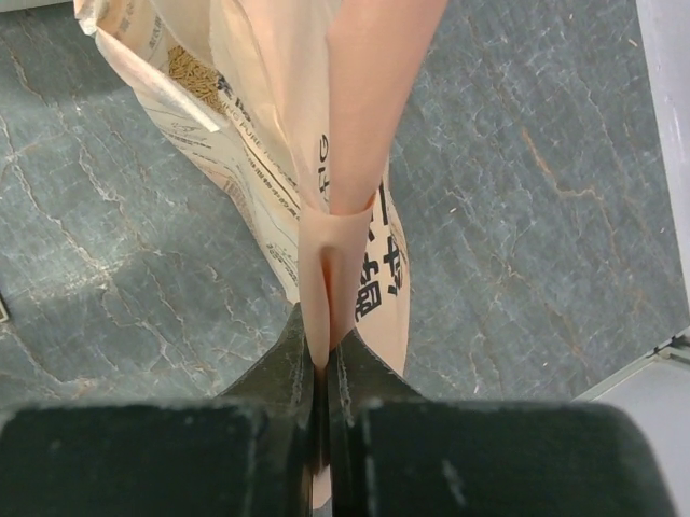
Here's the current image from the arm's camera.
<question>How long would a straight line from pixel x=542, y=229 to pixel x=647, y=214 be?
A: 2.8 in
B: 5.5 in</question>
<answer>B: 5.5 in</answer>
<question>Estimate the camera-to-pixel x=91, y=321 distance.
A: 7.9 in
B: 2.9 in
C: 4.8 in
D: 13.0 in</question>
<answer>D: 13.0 in</answer>
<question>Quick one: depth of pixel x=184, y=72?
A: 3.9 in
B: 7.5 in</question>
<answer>B: 7.5 in</answer>
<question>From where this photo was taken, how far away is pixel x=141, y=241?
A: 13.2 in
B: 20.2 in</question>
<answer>A: 13.2 in</answer>
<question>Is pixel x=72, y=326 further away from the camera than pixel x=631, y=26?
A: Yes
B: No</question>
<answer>B: No</answer>
